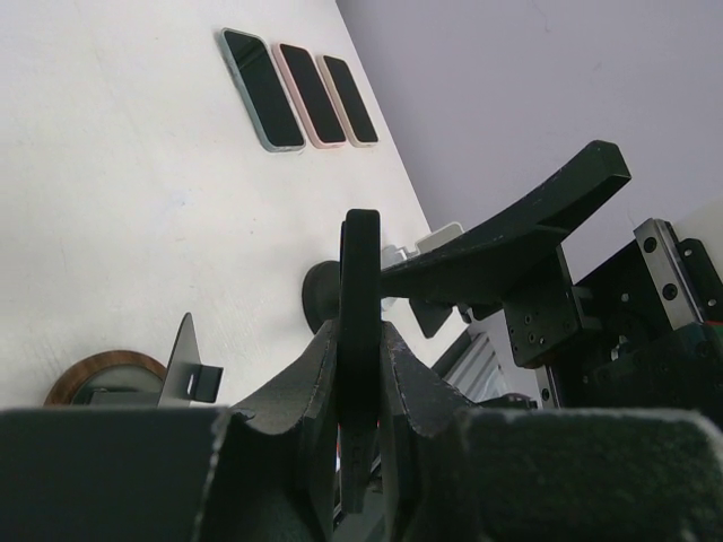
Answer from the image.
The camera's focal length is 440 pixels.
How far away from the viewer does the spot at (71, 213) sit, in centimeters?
32.3 cm

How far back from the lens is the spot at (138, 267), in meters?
0.351 m

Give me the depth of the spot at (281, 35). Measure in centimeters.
61.3 cm

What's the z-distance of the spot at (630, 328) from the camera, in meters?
0.178 m

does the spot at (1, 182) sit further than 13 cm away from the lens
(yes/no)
yes

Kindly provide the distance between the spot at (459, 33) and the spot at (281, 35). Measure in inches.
12.7 in

